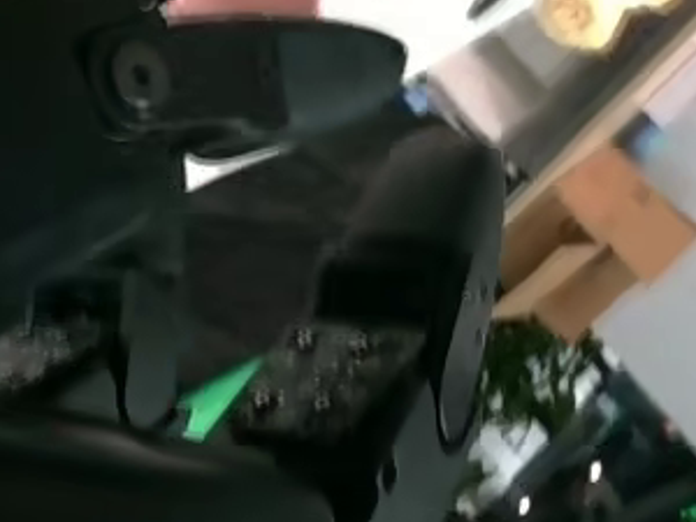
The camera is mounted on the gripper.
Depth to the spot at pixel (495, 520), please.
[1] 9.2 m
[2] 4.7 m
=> [2] 4.7 m
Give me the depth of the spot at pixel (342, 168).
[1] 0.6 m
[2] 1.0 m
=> [2] 1.0 m
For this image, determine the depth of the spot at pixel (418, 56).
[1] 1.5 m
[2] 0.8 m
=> [2] 0.8 m
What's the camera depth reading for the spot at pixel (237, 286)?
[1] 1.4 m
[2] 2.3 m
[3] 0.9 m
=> [3] 0.9 m
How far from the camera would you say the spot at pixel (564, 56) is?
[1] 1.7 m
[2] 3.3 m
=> [1] 1.7 m
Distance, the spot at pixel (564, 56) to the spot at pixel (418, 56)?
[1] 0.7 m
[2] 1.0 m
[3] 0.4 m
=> [2] 1.0 m
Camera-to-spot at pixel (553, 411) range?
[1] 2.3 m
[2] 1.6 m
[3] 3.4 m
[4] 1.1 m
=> [3] 3.4 m
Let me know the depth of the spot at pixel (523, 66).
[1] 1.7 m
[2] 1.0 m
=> [1] 1.7 m
